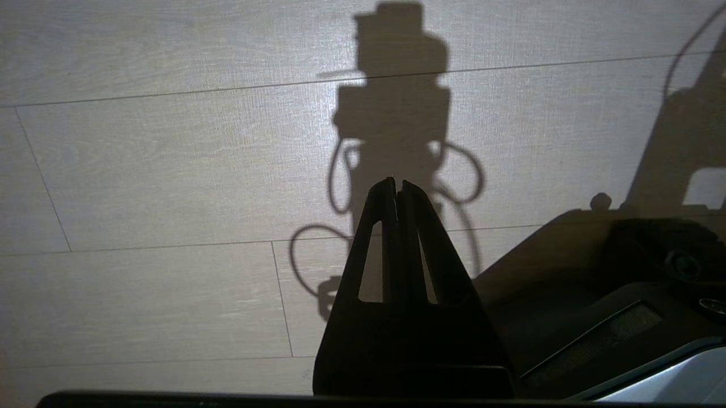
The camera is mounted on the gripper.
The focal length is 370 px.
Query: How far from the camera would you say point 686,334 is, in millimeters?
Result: approx. 255 millimeters
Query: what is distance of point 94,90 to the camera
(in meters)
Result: approx. 0.435 meters
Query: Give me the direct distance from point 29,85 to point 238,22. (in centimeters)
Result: approx. 26.7 centimeters
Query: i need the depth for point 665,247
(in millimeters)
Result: approx. 374 millimeters
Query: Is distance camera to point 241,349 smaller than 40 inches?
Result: yes
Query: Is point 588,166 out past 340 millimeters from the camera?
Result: yes
